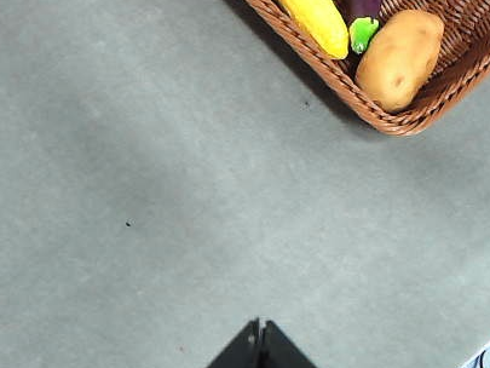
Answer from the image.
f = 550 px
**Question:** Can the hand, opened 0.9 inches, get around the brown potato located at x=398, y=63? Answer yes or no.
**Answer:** no

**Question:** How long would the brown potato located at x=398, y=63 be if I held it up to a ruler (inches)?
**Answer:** approximately 3.5 inches

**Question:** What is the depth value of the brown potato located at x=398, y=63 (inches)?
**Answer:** approximately 17.6 inches

